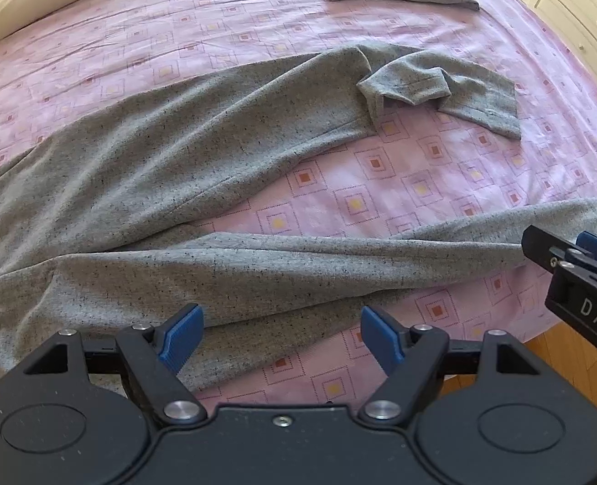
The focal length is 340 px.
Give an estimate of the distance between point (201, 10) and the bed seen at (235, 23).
~8.2 cm
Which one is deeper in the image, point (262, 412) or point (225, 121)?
point (225, 121)
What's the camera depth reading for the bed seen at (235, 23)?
~44.9 cm
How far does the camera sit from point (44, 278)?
~28.9 cm
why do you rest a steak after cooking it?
Resting lets the juices settle back into the meat so fewer run out when you cut it.
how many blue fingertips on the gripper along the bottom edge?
two blue fingertips
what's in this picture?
A crumpled grey garment is spread out on pink fabric with a square pattern, with black robot gripper parts at the bottom and right edges.
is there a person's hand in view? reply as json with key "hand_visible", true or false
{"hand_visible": false}
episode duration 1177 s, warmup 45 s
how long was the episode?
The episode lasted 1177 s.
